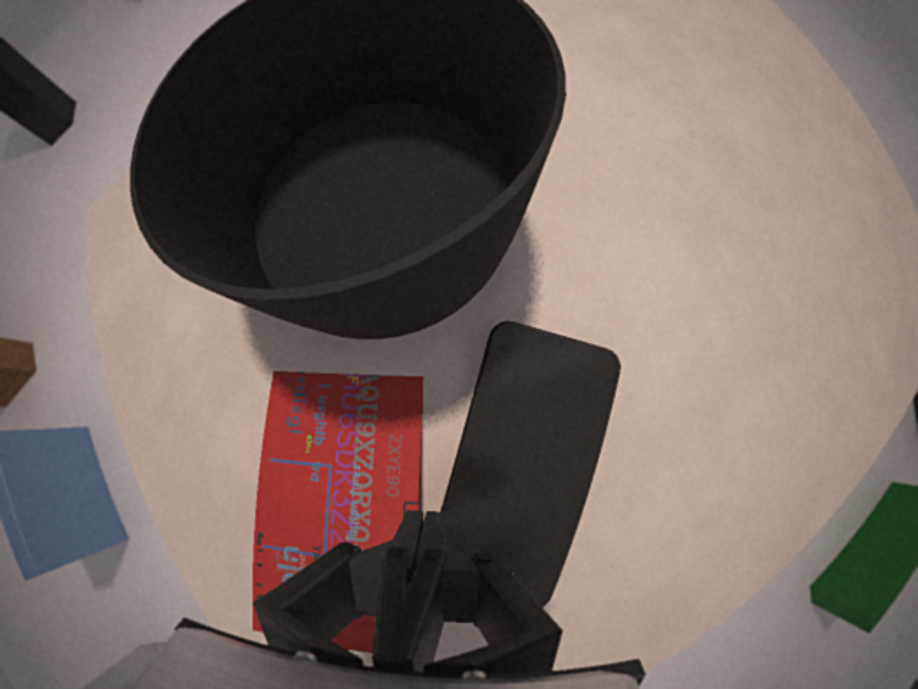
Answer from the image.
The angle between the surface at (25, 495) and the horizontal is 90 degrees.
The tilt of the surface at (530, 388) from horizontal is 0 degrees.
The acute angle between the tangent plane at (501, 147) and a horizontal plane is 86 degrees.
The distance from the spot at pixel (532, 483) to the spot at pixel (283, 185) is 0.221 m.
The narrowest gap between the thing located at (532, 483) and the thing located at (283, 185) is 0.018 m.
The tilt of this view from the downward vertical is 6 degrees.
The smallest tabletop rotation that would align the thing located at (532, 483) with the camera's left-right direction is 75 degrees.
